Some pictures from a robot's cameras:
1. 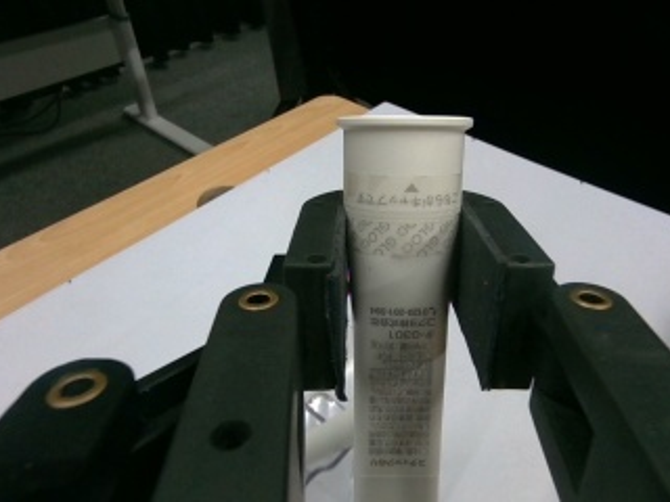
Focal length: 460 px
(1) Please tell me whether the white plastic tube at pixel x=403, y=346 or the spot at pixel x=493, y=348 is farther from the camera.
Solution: the white plastic tube at pixel x=403, y=346
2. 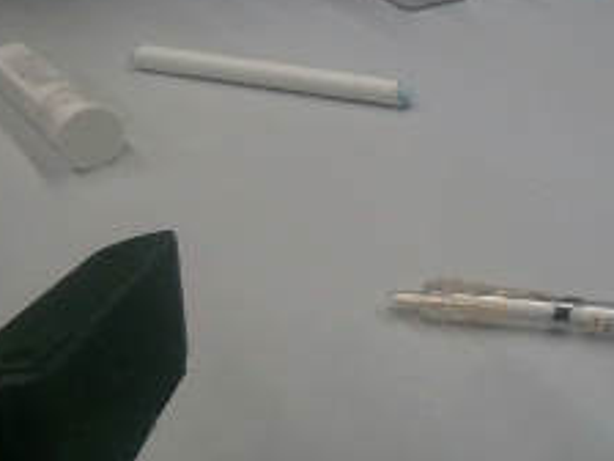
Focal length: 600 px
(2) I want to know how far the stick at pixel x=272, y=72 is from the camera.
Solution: 11.9 inches
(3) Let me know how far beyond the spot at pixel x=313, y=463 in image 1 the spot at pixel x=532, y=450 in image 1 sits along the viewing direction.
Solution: 3.4 inches
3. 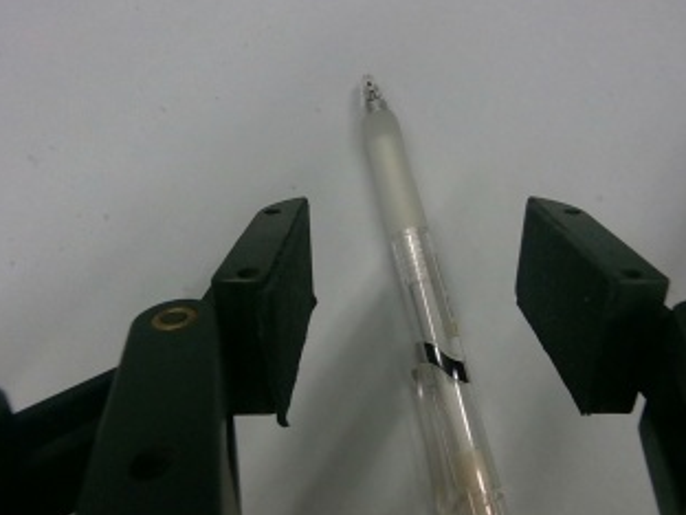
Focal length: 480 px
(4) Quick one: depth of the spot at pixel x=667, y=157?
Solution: 6.0 inches
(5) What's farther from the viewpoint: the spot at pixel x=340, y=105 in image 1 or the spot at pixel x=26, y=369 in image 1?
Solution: the spot at pixel x=340, y=105 in image 1
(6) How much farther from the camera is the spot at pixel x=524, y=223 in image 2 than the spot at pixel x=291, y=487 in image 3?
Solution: 4.5 inches
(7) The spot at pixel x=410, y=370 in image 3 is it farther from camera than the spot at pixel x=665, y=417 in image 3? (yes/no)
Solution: yes
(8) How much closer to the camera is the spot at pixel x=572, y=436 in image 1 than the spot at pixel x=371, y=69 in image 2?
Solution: 10.2 inches
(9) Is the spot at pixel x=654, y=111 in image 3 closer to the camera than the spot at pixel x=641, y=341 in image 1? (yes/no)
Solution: no
